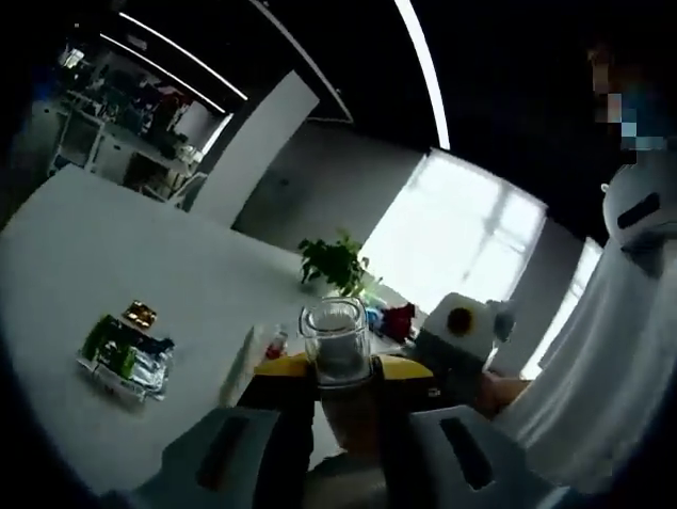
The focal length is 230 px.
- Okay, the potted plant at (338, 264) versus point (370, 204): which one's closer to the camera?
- It looks like the potted plant at (338, 264) is nearer.
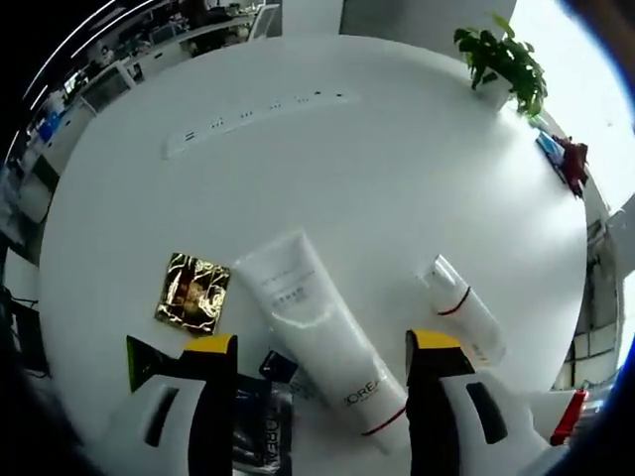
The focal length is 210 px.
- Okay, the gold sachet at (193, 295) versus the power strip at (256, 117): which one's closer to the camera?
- It looks like the gold sachet is nearer.
